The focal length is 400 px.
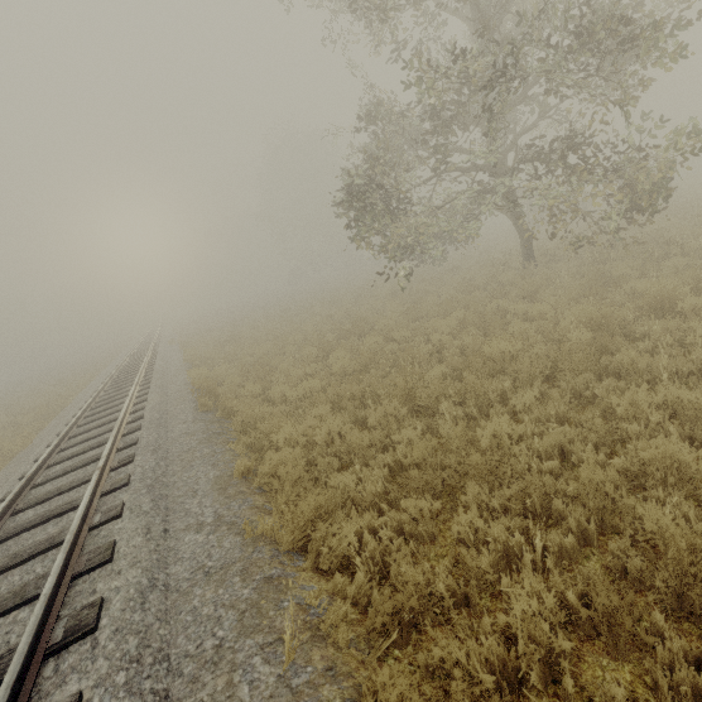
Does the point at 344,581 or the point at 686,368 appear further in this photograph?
the point at 686,368

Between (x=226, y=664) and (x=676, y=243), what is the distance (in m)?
13.1

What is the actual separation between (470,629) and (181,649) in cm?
238

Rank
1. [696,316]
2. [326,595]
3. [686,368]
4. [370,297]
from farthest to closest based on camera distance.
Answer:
1. [370,297]
2. [696,316]
3. [686,368]
4. [326,595]

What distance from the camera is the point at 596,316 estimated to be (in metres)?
7.65

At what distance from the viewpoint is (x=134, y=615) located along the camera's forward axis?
3702 millimetres

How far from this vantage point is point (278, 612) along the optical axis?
348cm

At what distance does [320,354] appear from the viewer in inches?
480

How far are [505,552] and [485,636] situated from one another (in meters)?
0.83

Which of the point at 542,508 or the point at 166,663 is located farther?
the point at 542,508

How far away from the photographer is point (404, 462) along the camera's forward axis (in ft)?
18.1

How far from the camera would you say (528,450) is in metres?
5.07

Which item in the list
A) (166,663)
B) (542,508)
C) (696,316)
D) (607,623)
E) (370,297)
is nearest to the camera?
(607,623)

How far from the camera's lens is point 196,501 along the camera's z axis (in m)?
5.66

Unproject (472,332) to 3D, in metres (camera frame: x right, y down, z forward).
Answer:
(2.94, -0.44, 9.78)

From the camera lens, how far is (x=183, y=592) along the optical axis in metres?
3.97

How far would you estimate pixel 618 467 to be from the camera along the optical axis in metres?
4.21

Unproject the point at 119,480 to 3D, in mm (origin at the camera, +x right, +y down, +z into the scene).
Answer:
(-3869, 2163, 6717)

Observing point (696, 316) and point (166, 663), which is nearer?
point (166, 663)

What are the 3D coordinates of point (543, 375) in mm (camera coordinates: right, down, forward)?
(3357, 433, 7087)

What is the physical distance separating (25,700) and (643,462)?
5803mm

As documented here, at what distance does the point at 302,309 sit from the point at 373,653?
2387cm
